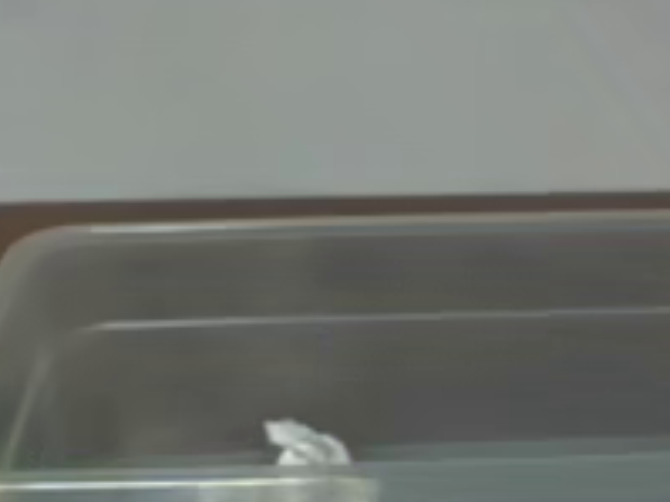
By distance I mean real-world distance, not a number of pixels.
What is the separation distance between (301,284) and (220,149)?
286 mm

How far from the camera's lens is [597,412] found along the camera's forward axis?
1.233 ft

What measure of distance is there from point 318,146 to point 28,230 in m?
0.166

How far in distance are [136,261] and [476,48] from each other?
0.315 metres

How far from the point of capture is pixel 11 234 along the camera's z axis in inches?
23.23

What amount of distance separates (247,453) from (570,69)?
0.327m

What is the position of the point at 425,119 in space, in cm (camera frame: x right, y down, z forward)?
(5.0, -7.2, 61.4)

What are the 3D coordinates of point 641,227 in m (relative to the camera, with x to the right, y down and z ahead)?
(0.096, -0.007, 0.346)

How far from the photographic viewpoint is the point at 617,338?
0.363 metres

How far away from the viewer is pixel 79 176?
2.047ft

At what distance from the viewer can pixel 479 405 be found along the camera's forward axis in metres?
0.372

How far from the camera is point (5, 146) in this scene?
0.615 meters

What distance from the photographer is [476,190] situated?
0.634m

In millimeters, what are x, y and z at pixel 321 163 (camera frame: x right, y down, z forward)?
(-8, -48, 624)

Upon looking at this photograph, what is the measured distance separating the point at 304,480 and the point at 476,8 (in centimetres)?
39.8

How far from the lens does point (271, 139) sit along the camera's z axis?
0.617 metres

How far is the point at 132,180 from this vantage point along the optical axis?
0.626 metres

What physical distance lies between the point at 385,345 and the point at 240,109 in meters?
0.282
